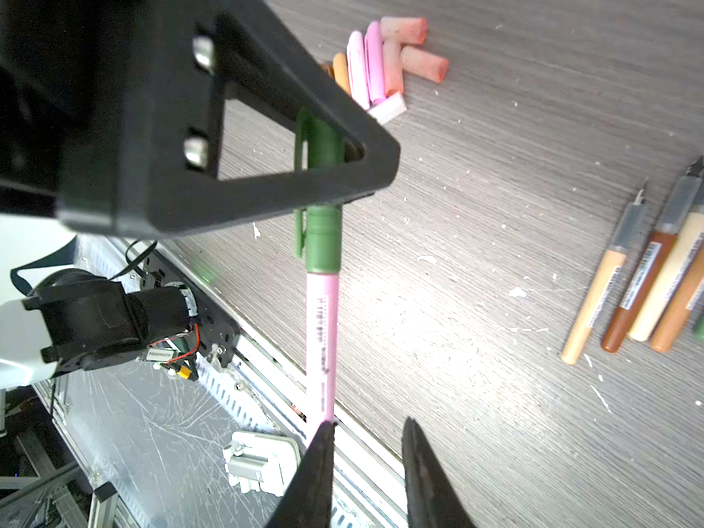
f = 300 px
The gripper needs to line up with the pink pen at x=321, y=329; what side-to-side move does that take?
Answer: Left by 1.7 cm
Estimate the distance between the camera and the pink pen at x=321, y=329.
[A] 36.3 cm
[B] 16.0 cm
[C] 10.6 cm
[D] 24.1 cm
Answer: C
